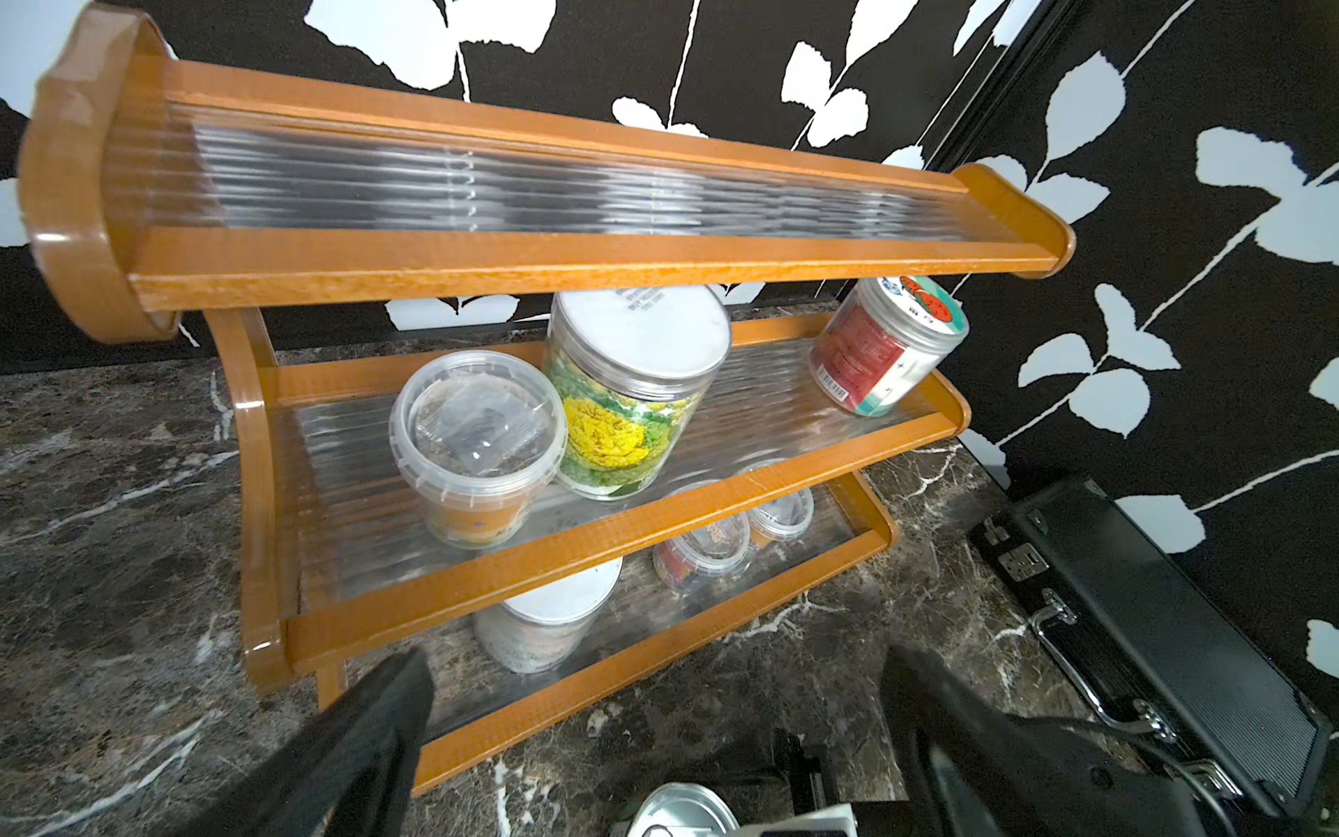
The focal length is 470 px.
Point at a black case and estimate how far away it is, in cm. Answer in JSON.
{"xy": [1160, 664], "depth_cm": 44.5}
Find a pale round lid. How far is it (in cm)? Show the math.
Location: (565, 600)
Opposite edges: (522, 616), (616, 581)
Size in the image = √((616 − 522)² + (616 − 581)²) = 100 px
Real size ≈ 5.3 cm
Depth = focal length × real size / size in the image = 470 × 5.3 / 100 = 24.9 cm
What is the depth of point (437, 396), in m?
0.19
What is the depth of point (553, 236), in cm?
15.4
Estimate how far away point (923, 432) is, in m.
0.39
